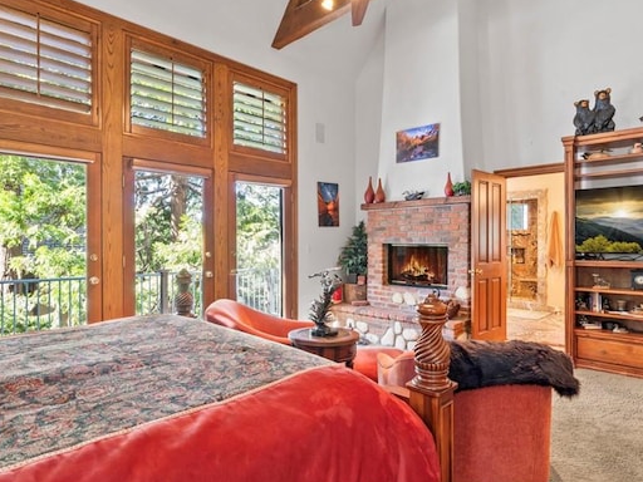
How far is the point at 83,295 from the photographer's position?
368cm

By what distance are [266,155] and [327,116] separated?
129cm

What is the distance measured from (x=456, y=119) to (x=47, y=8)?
4.12 m

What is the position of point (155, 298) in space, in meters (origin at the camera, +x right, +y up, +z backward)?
(-1.67, -0.57, -4.18)

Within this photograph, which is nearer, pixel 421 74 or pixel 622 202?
pixel 622 202

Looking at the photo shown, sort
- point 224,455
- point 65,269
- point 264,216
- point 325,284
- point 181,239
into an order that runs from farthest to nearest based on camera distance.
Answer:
point 264,216 → point 181,239 → point 65,269 → point 325,284 → point 224,455

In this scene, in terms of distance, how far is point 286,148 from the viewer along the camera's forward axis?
17.4 ft

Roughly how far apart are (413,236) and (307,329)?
262 cm

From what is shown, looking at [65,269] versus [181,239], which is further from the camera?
[181,239]

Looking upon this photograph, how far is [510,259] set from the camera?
24.7 ft

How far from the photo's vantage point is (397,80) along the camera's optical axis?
5.43 m

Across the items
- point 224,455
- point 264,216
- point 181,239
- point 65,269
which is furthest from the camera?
point 264,216

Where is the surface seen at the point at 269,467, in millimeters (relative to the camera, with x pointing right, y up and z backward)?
(-131, -578, -1046)

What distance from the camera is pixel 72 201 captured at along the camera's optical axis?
365cm

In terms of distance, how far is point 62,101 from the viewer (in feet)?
11.6

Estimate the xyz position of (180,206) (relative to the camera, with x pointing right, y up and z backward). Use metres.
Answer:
(-1.47, 0.36, -4.35)

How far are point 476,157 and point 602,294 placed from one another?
6.86 ft

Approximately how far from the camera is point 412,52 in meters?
5.26

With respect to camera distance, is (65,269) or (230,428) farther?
(65,269)

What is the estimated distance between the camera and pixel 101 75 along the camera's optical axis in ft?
12.2

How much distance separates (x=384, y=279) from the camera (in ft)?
17.8

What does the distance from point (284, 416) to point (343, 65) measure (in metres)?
5.69

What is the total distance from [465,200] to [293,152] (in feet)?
7.43
